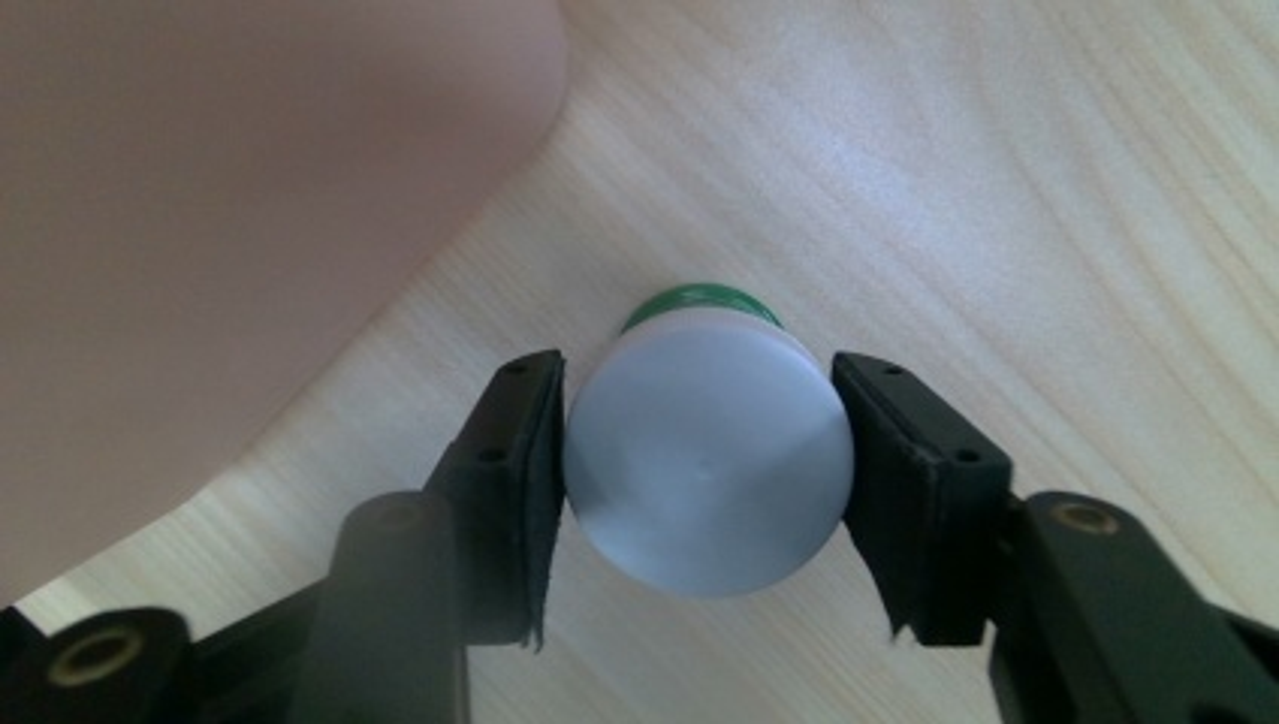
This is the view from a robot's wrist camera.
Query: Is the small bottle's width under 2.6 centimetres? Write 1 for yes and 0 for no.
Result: 0
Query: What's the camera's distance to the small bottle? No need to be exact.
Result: ~8 centimetres
